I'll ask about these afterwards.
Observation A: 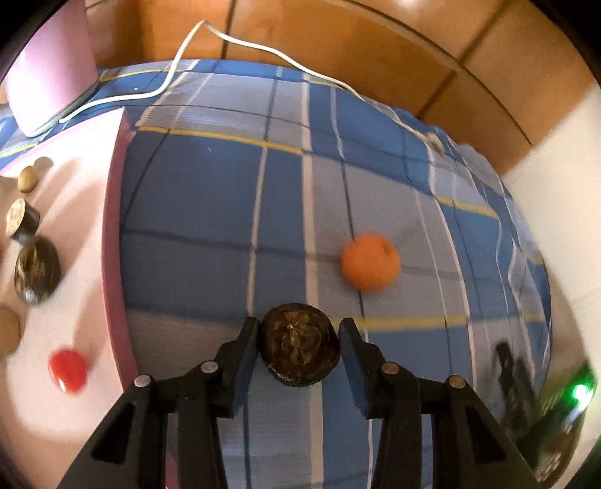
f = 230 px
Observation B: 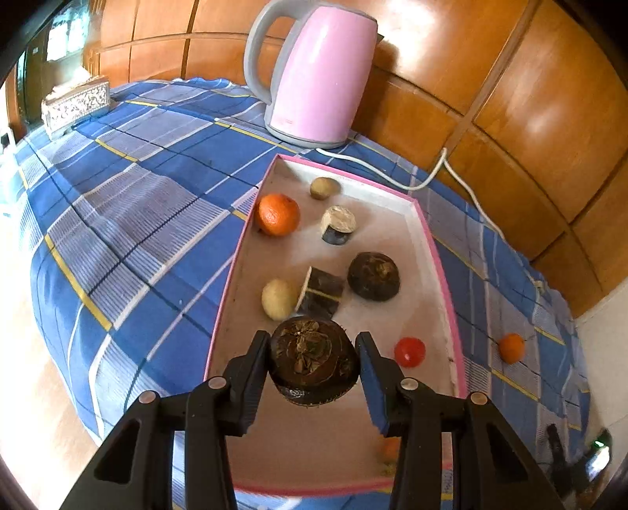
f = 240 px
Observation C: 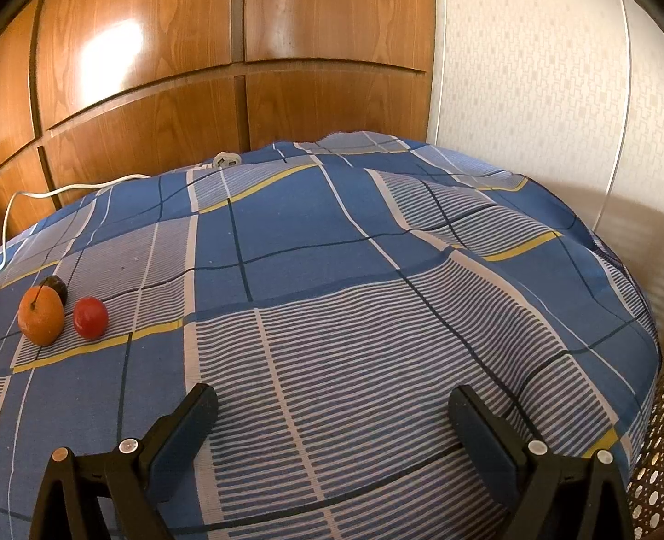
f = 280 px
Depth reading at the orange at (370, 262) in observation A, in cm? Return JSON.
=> {"value_cm": 13.9}
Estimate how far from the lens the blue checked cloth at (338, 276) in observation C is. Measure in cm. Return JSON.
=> {"value_cm": 17.6}
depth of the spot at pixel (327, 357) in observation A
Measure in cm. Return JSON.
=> {"value_cm": 10.0}
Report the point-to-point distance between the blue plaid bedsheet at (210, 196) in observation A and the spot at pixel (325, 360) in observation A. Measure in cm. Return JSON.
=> {"value_cm": 13.2}
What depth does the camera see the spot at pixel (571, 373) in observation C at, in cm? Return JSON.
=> {"value_cm": 8.1}
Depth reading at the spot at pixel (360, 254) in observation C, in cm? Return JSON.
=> {"value_cm": 19.7}
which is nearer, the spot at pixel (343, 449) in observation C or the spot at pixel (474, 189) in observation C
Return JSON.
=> {"value": "spot at pixel (343, 449) in observation C"}
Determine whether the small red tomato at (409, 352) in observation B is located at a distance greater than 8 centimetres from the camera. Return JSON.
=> {"value": true}
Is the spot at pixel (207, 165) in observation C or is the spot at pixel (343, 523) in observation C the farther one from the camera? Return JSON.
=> {"value": "spot at pixel (207, 165) in observation C"}
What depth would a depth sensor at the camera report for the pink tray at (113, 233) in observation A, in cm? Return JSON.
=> {"value_cm": 10.4}
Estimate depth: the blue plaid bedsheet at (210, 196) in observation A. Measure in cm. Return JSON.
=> {"value_cm": 15.4}
